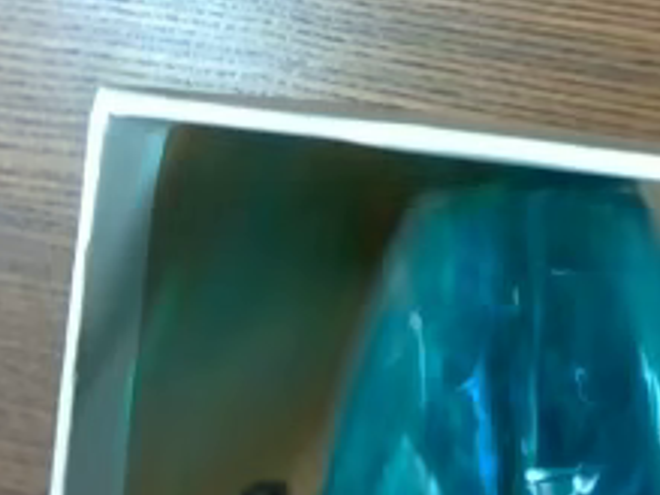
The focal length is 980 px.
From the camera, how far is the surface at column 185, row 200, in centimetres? 13.0 centimetres
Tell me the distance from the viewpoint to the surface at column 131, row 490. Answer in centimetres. 13.5 centimetres
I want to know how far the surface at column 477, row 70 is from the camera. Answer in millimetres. 208 millimetres
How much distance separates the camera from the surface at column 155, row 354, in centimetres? 13.3 centimetres
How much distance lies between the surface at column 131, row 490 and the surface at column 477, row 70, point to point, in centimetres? 11.4 centimetres
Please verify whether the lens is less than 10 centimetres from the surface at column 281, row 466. Nope
